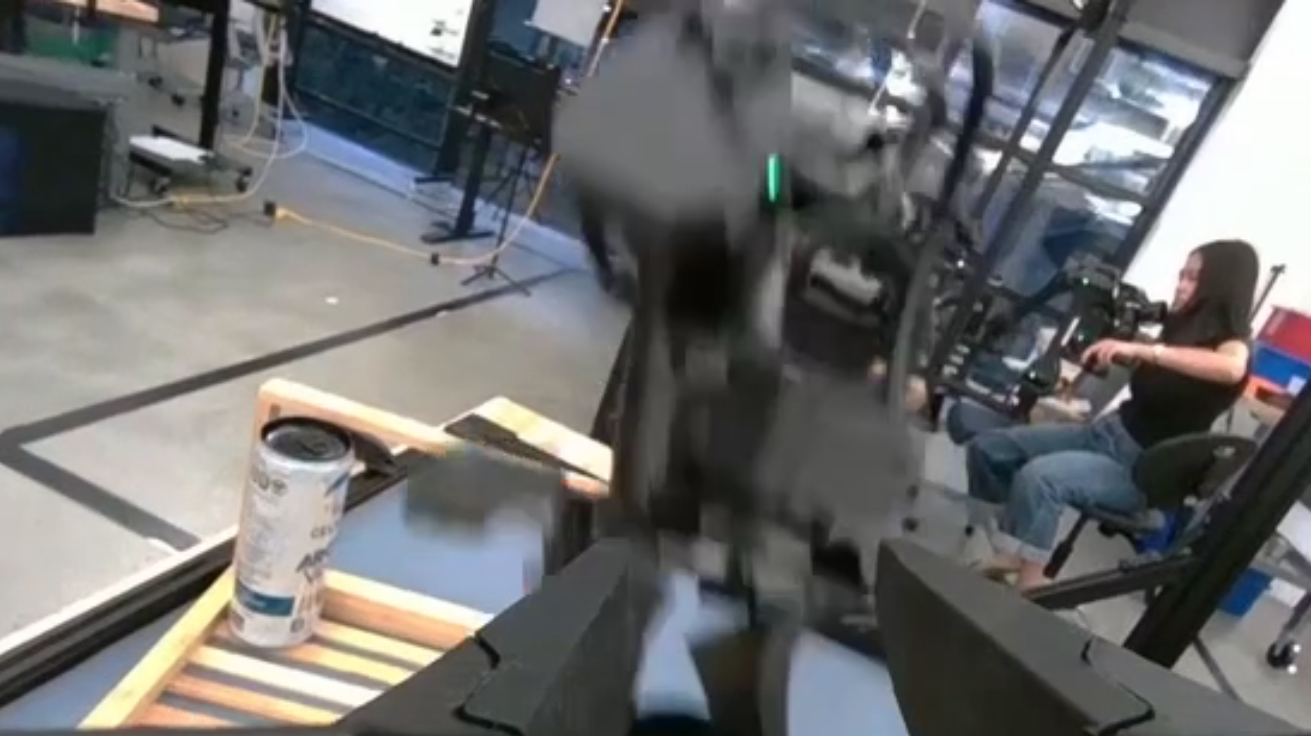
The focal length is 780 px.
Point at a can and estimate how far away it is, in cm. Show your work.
Pixel: (305, 451)
Edges: (259, 646), (312, 420)
Apparent size = sqrt((312 - 259)^2 + (646 - 420)^2) = 232 px
Real size: about 15.2 cm
Distance = focal length * real size / apparent size = 780 * 15.2 / 232 = 51.1 cm
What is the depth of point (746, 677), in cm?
25.2
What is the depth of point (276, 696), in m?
0.486
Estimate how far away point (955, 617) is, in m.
0.082
